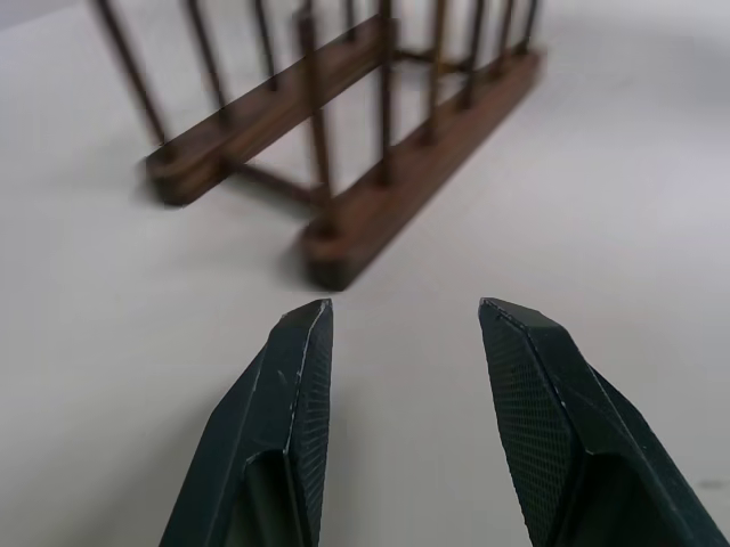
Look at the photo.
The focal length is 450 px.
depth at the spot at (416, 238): 19.0 cm
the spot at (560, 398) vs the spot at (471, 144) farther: The spot at (471, 144)
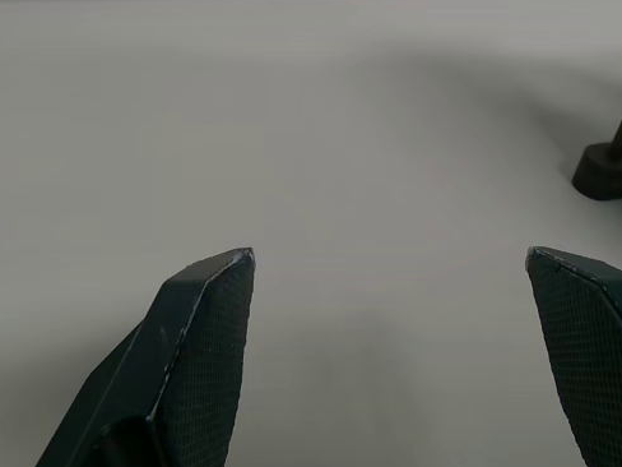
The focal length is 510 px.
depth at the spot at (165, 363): 6.5 cm
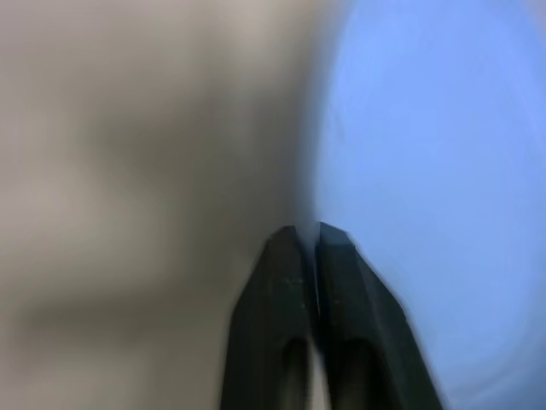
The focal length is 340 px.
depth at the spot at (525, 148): 18.3 cm
